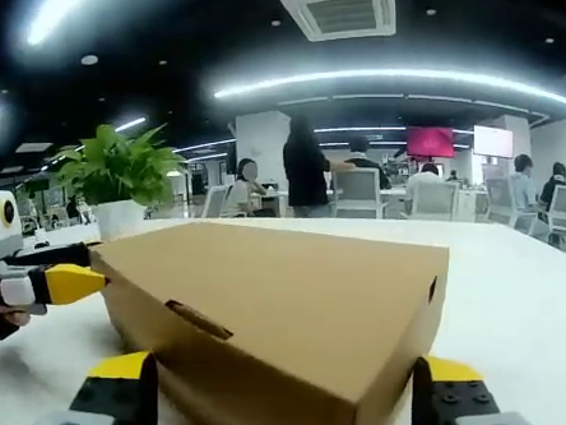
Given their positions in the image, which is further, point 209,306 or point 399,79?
point 399,79

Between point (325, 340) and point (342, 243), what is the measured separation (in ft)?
0.347

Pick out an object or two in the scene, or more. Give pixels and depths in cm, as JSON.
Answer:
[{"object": "plant", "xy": [116, 178], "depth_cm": 58.2}, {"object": "box", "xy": [279, 312], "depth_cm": 9.0}]

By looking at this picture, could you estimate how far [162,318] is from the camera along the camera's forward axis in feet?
0.339

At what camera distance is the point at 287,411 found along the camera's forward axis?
0.061 meters

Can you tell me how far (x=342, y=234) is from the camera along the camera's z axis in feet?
2.292

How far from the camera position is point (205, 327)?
0.271 feet

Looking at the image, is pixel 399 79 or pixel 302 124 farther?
pixel 399 79

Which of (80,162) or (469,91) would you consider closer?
(80,162)

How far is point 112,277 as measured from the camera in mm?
157

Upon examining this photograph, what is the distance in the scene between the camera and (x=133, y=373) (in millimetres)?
78

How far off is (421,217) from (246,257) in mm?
2395

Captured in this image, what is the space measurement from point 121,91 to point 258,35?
7.206ft

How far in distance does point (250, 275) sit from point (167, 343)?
5.3 centimetres

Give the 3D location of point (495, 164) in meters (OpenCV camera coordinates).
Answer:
(2.693, -0.700, 2.597)

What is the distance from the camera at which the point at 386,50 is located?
8.942 feet

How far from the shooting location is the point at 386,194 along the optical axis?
2476 millimetres

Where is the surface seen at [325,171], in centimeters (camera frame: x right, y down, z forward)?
(36.8, -35.5, 229.0)
